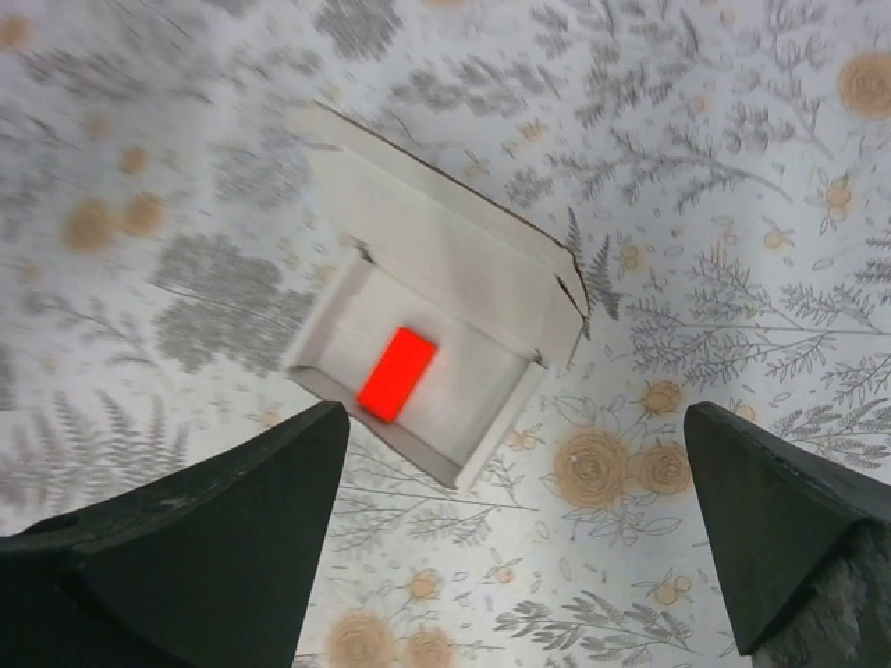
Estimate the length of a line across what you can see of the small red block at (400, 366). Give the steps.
Real size ≈ 5.1 cm
Edges: (372, 413), (418, 337)
Size in the image = √((418 − 372)² + (413 − 337)²) = 89 px
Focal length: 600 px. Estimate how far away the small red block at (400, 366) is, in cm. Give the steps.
Depth = focal length × real size / size in the image = 600 × 5.1 / 89 = 34.4 cm
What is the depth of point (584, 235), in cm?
34.9
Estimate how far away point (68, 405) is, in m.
0.393
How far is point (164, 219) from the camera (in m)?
0.393
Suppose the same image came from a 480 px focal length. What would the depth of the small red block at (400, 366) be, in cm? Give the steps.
Depth = focal length × real size / size in the image = 480 × 5.1 / 89 = 27.5 cm
